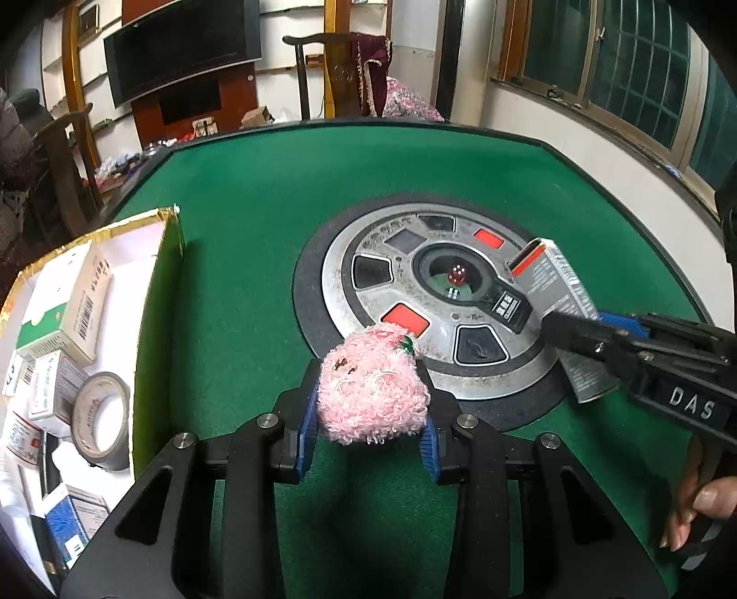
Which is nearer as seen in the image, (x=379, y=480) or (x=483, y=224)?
(x=379, y=480)

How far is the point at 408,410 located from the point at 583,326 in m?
0.10

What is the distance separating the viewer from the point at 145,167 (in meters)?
0.37

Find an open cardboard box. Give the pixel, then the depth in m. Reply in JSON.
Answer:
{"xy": [152, 295], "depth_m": 0.134}

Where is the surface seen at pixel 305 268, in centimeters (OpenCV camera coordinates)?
(-4.3, -2.3, 20.3)

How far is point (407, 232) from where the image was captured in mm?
234

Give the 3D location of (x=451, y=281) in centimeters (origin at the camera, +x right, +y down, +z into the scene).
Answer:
(6.2, -1.4, 19.9)

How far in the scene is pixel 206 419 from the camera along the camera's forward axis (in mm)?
127

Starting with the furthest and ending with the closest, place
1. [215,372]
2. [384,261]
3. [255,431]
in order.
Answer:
[384,261] → [215,372] → [255,431]

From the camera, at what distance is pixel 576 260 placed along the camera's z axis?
0.23m

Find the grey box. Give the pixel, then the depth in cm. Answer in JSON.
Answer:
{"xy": [560, 295], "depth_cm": 12.9}

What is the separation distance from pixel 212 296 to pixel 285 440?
0.481ft

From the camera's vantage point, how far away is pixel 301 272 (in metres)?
0.20

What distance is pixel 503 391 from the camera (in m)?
0.14

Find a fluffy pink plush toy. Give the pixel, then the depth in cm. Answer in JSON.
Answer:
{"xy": [372, 386], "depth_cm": 9.4}

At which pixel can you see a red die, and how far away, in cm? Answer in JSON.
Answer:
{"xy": [459, 277], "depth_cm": 20.2}

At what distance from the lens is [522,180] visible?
339 mm

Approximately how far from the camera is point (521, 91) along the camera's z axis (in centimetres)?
118.7

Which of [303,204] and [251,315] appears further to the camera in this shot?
[303,204]

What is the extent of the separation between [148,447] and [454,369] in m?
0.16

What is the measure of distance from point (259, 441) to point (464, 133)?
59.1 centimetres
